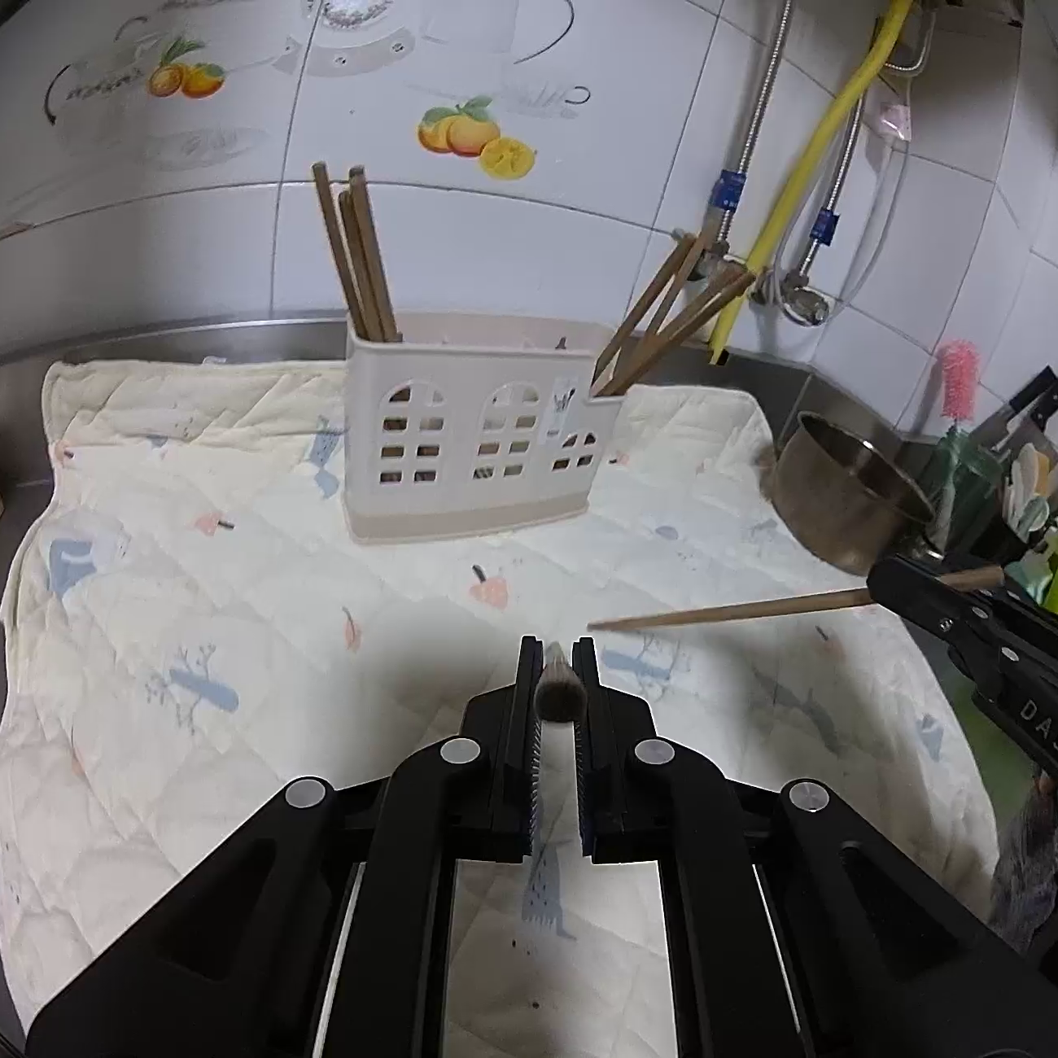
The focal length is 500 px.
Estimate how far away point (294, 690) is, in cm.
22.9
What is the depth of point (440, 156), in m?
0.304
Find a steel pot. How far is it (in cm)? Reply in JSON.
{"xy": [845, 501], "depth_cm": 40.5}
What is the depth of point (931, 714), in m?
0.316
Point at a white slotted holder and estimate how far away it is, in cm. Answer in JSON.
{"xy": [474, 424], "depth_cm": 29.9}
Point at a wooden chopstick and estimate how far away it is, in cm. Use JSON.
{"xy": [320, 167], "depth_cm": 16.5}
